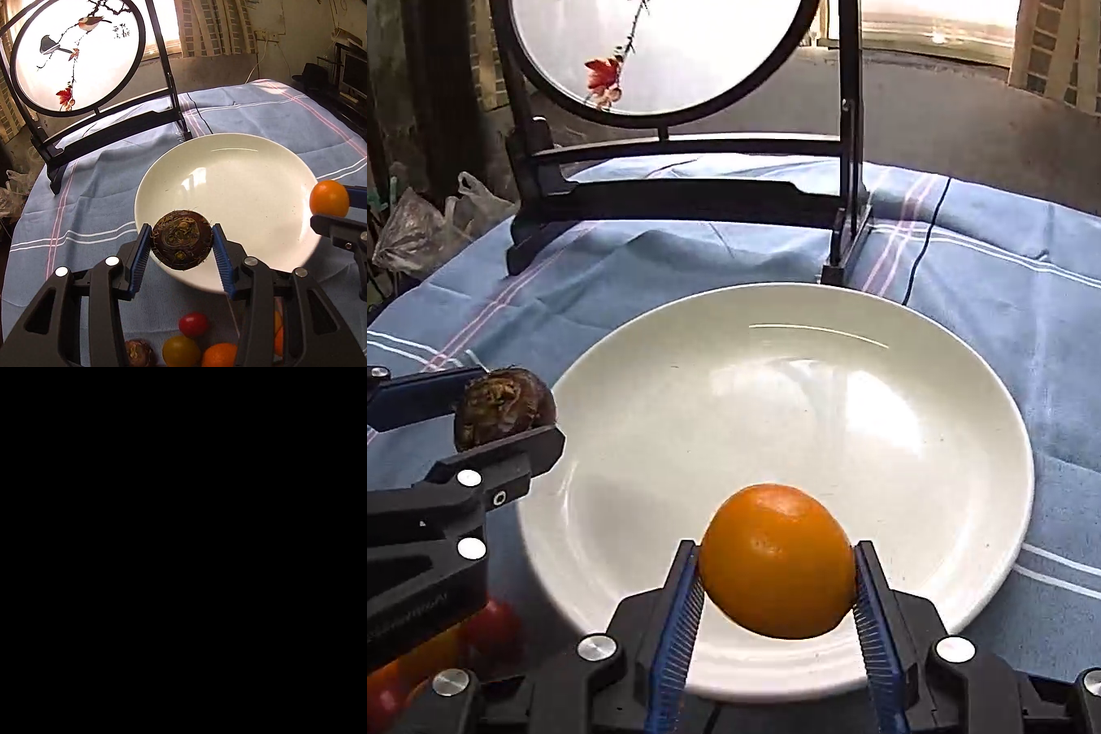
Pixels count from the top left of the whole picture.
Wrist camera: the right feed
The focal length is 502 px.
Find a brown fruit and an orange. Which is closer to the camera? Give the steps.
Brown fruit: pixel (501, 404), depth ≈ 15.6 cm
Orange: pixel (780, 562), depth ≈ 10.3 cm
Depths: 10.3 < 15.6
Closer to the camera: orange
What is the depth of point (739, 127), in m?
1.019
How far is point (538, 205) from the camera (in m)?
0.463
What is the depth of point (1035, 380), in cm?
30.0
